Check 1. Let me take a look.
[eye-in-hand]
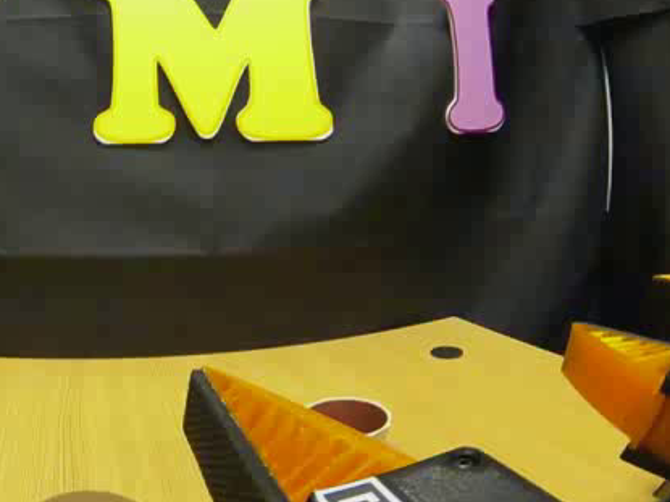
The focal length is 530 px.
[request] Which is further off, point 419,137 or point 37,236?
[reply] That would be point 419,137.
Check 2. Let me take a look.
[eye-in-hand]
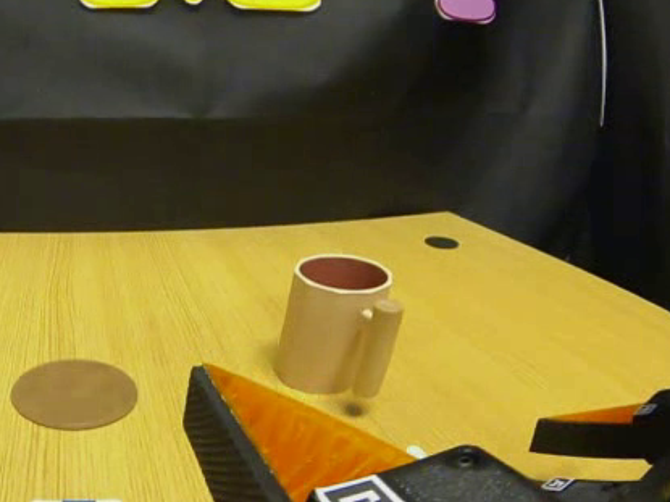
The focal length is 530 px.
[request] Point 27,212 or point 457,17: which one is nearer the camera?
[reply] Point 27,212 is nearer.
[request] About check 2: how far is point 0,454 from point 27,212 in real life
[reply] About 0.437 meters, straight-line.
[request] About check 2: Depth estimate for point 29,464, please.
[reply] 0.241 meters.
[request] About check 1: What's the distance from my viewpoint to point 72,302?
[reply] Estimated at 0.590 meters.
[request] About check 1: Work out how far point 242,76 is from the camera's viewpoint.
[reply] I'd estimate 0.663 meters.
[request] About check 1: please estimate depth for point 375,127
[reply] About 0.768 meters.
